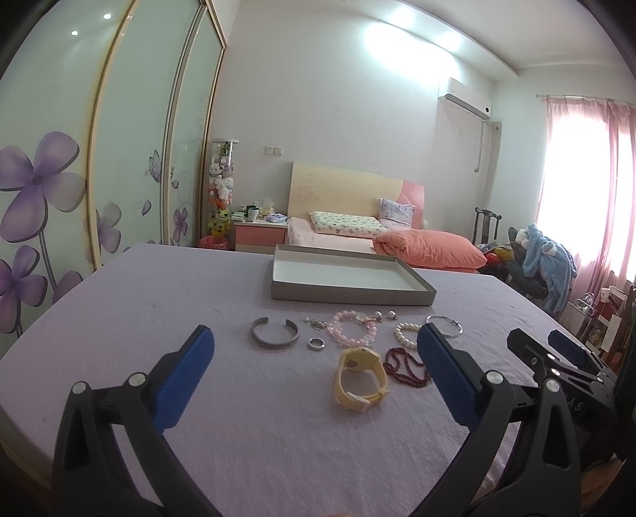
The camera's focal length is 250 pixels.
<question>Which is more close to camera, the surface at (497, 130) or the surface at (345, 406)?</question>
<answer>The surface at (345, 406) is closer.</answer>
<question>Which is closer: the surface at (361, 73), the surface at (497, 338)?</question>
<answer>The surface at (497, 338), it seems.</answer>
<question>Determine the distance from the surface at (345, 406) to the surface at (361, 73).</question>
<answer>Around 2.78 metres.</answer>
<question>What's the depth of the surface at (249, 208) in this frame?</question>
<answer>Depth: 2.14 metres.</answer>
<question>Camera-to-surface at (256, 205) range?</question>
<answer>It's about 2.30 metres away.</answer>
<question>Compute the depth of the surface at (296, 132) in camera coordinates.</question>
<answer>The camera is 2.14 metres from the surface at (296, 132).</answer>
